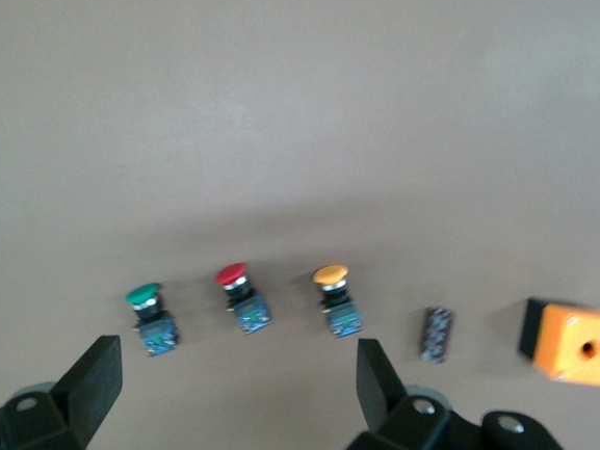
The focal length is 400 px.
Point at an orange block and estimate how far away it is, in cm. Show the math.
Pixel: (564, 339)
Edge pixels: (556, 379), (568, 304)
Span in pixels = sqrt((568 - 556)^2 + (379 - 304)^2) = 76 px
Actual span ≈ 8.7 cm
Distance = focal length * actual span / span in pixels = 400 * 8.7 / 76 = 45.8 cm
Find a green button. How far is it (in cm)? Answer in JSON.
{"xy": [148, 315], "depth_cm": 46.6}
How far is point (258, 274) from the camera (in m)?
0.49
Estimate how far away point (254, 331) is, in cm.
47.3
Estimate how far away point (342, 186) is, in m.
0.49
